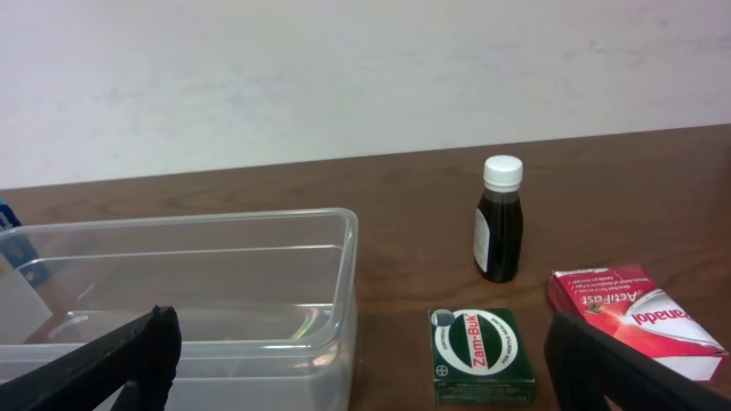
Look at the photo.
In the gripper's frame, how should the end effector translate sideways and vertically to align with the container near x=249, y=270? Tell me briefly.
Move 10.2 centimetres to the left and 12.1 centimetres down.
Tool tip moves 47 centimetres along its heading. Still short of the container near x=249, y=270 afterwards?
No
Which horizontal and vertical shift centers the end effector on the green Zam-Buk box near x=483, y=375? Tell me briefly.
Roughly 7.8 centimetres to the right and 12.8 centimetres down.
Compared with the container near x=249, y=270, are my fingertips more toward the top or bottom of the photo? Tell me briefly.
The fingertips are nearer the bottom of the photo than the container near x=249, y=270.
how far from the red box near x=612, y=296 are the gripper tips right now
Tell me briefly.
My estimate: 25.4 centimetres.
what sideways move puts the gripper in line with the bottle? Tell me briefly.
It's 11.1 centimetres to the right.
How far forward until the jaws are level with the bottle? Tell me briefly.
20.4 centimetres ahead.
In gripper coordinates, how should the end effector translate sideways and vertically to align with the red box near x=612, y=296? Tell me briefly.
Go 18.2 centimetres to the right and 10.1 centimetres down.
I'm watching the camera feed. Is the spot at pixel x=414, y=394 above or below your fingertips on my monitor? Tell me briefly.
In the picture, the spot at pixel x=414, y=394 is below the fingertips.
